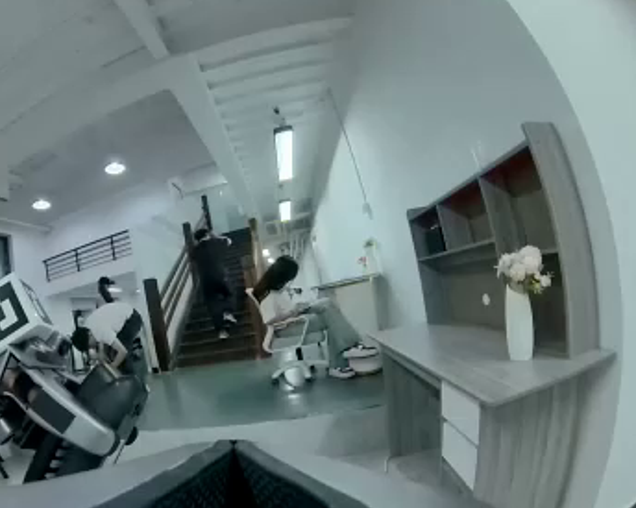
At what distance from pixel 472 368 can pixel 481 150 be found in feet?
2.65

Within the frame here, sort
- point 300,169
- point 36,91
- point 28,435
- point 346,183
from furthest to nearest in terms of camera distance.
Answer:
point 300,169 → point 346,183 → point 36,91 → point 28,435

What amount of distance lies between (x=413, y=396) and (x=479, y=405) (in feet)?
2.97

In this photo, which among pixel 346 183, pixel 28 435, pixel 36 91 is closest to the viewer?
pixel 28 435

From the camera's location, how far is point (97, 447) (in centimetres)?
13.2

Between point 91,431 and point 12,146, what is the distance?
2.93m

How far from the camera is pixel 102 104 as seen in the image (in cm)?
160.5

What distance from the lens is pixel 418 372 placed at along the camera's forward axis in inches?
37.65

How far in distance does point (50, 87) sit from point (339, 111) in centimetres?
248.9

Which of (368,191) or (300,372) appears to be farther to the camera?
(368,191)

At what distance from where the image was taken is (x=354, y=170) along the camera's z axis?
2.77 m

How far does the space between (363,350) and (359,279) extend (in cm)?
54.3

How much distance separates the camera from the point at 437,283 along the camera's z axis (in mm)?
1525

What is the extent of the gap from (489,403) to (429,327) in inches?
33.87

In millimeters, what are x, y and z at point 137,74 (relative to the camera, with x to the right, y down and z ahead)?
(-1125, -1302, 1545)

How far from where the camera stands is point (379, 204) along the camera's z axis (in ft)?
7.64

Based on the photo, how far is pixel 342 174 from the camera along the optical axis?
3.18 m

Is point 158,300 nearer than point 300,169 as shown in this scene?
Yes

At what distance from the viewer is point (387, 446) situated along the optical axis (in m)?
1.46

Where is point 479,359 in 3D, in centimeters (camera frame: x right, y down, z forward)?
(50.6, 29.5, 80.2)

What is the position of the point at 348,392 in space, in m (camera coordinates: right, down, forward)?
(0.244, 0.931, 1.802)

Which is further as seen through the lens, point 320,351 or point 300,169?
point 300,169

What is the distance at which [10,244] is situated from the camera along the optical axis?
2.84 metres
